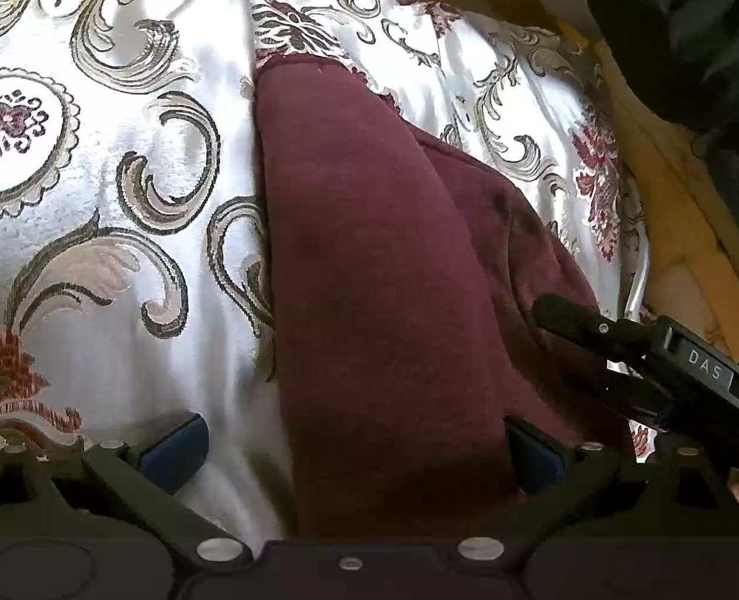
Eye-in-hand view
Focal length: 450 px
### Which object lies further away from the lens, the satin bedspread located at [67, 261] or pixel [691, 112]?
pixel [691, 112]

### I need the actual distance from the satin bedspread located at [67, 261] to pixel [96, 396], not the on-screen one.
4.7 centimeters

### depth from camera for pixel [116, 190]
14.8 centimeters

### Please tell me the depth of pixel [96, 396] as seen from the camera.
12.2 centimeters

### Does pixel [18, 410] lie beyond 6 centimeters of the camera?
yep

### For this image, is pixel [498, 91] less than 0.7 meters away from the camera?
yep

